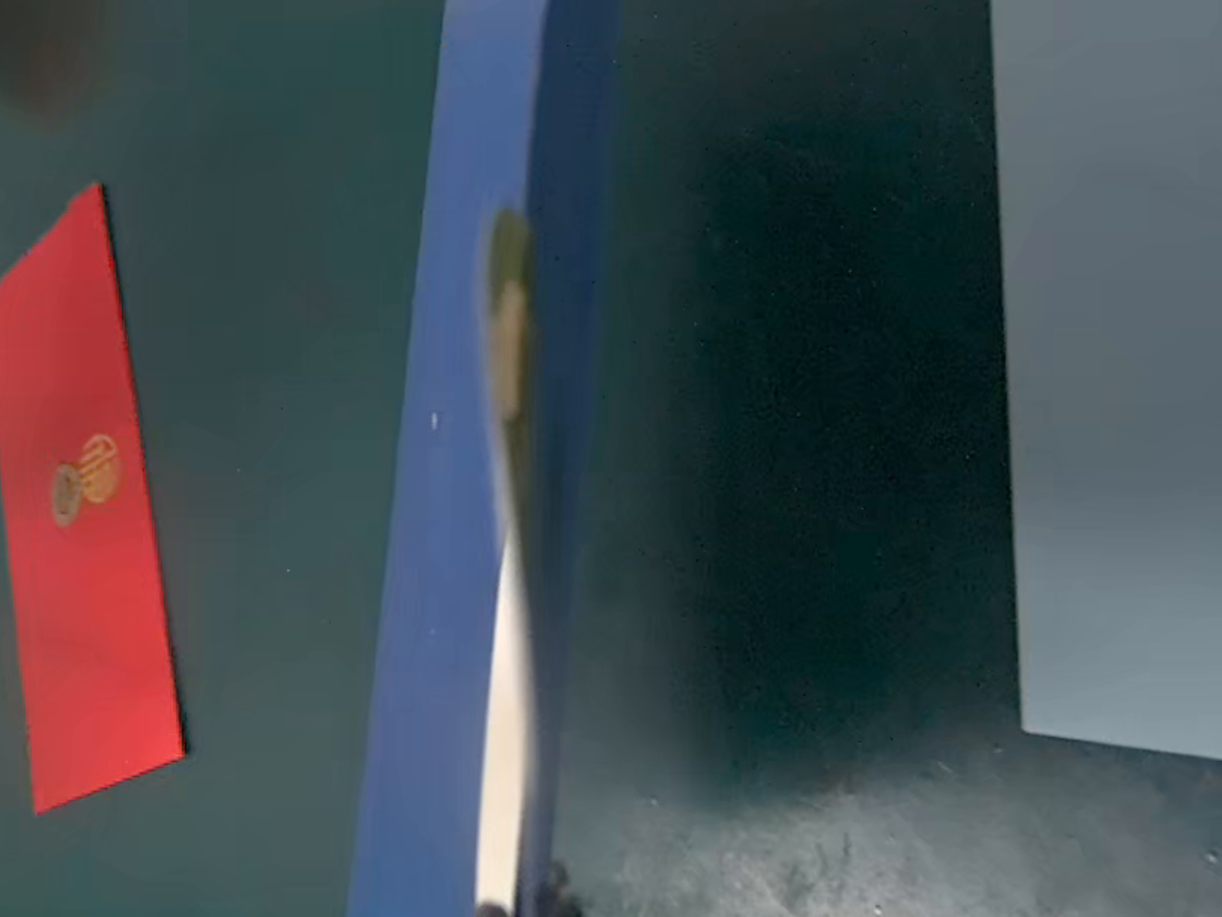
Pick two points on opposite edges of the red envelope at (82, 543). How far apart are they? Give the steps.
Actual span ≈ 21.8 cm
Endpoints: (49, 231), (109, 784)
Span in pixels = √((109 - 49)² + (784 - 231)²) = 556 px
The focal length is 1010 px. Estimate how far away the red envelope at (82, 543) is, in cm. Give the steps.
Distance = focal length · actual span / span in pixels = 1010 · 21.8 / 556 = 39.6 cm
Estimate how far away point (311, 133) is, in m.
0.34
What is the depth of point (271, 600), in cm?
33.4
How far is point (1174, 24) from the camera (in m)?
0.19
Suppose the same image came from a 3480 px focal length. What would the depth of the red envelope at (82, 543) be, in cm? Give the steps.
Distance = focal length · actual span / span in pixels = 3480 · 21.8 / 556 = 136.4 cm
